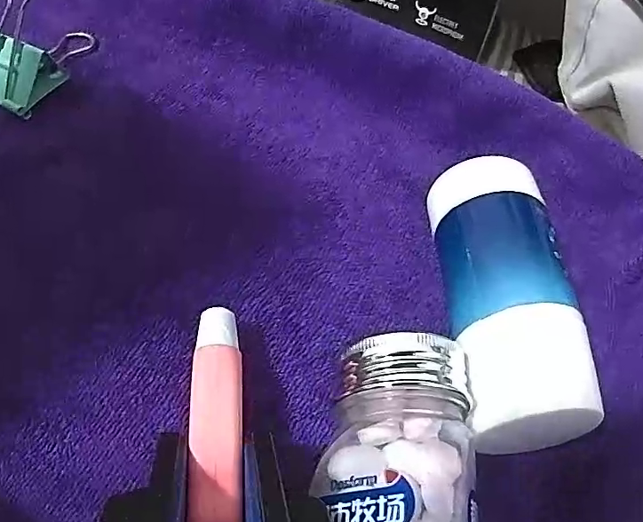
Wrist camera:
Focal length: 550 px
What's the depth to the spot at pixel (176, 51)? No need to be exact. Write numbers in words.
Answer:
twenty centimetres
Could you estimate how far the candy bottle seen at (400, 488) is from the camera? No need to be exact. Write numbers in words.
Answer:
nine centimetres
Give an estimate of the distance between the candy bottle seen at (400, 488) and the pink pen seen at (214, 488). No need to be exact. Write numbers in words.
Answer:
four centimetres
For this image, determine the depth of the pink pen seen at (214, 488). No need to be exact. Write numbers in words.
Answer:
ten centimetres
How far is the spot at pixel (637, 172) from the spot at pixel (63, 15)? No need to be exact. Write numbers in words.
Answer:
twenty-four centimetres
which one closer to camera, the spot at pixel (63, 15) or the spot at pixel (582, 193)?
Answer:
the spot at pixel (582, 193)
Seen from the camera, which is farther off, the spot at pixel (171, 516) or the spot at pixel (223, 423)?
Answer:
the spot at pixel (223, 423)
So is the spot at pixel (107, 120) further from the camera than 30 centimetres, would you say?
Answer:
no
